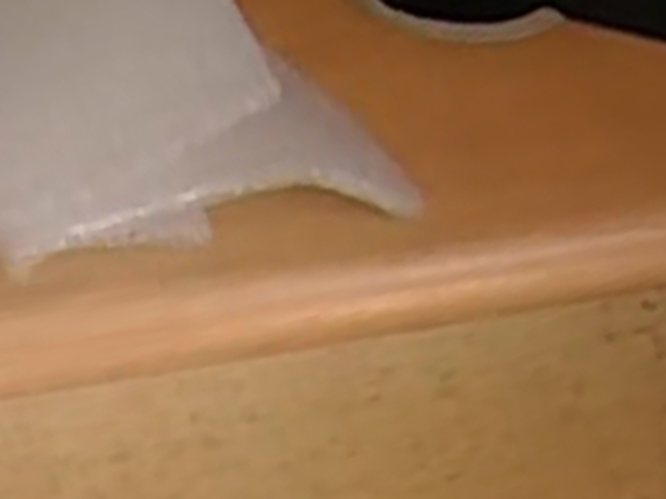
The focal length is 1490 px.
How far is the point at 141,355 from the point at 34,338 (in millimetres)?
24

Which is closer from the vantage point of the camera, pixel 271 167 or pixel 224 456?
pixel 271 167

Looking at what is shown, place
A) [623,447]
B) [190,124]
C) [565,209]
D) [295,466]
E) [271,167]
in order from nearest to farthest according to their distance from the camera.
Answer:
[190,124] < [271,167] < [565,209] < [295,466] < [623,447]

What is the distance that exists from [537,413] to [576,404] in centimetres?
1.2

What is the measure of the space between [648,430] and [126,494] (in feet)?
0.514

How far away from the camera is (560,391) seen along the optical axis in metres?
0.421

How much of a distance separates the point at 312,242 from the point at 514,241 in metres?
0.052

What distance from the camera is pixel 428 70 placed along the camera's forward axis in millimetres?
398

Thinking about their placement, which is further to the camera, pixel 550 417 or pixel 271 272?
pixel 550 417

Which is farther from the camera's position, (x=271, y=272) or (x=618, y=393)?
(x=618, y=393)

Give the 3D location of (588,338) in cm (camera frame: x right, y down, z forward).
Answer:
(6.8, 2.4, 41.0)

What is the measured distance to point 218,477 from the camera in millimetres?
395

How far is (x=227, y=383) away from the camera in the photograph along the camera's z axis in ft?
1.219

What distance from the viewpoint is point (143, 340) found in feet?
1.059

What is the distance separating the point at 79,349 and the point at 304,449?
0.098m

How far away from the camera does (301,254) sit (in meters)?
0.330

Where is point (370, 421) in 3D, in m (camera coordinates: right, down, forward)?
(0.010, 0.045, 0.401)

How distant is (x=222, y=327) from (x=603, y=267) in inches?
3.73

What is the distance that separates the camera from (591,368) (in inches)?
16.46

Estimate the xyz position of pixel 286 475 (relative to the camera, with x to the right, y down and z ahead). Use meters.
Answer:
(-0.013, 0.061, 0.404)

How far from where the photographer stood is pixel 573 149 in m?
0.377

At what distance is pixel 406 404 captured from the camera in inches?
15.79

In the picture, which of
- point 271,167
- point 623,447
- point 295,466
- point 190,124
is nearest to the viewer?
point 190,124
